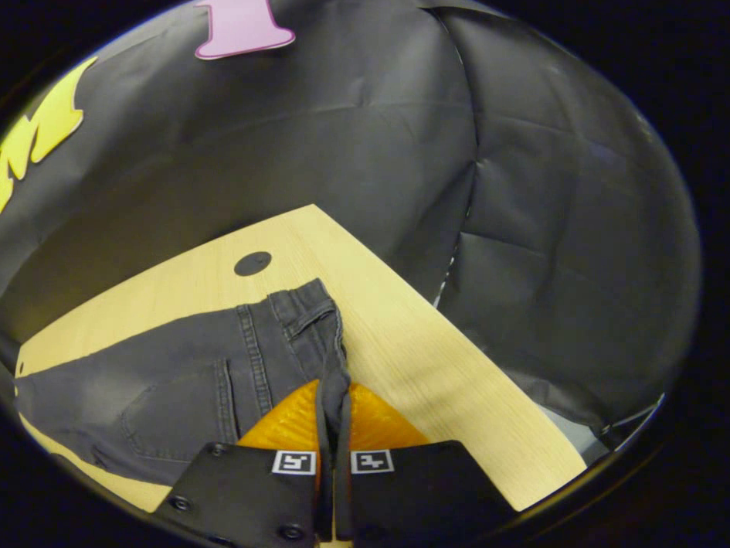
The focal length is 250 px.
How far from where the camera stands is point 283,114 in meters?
0.304

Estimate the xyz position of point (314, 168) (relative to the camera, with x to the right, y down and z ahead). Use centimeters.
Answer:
(-8.1, -21.0, 38.8)

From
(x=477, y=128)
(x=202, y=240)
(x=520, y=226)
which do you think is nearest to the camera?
(x=202, y=240)

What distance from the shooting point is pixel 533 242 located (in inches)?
19.58

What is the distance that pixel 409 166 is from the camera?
0.437 metres

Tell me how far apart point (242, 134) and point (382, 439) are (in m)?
0.434

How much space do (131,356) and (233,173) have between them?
335 mm

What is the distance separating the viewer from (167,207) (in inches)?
11.57

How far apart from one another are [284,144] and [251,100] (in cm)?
11.0

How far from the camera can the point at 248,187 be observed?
14.00 inches

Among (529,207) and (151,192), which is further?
(529,207)

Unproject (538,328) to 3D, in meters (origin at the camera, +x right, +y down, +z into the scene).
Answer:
(0.521, 0.171, 0.583)

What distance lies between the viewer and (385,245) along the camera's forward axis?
20.08 inches

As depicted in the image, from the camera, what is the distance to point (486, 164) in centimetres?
47.4

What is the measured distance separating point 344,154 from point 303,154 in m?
0.072

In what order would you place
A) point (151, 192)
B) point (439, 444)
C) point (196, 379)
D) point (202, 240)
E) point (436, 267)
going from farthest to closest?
point (436, 267) > point (202, 240) > point (151, 192) > point (196, 379) > point (439, 444)

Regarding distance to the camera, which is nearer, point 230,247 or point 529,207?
point 230,247

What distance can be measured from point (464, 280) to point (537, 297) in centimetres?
23.0

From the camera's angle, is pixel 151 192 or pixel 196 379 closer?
pixel 196 379

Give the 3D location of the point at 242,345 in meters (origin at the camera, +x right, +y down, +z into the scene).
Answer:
(-0.101, 0.068, 0.181)

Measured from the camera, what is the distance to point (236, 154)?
0.311m

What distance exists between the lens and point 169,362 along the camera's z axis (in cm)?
16.2

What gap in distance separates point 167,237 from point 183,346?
0.270 metres
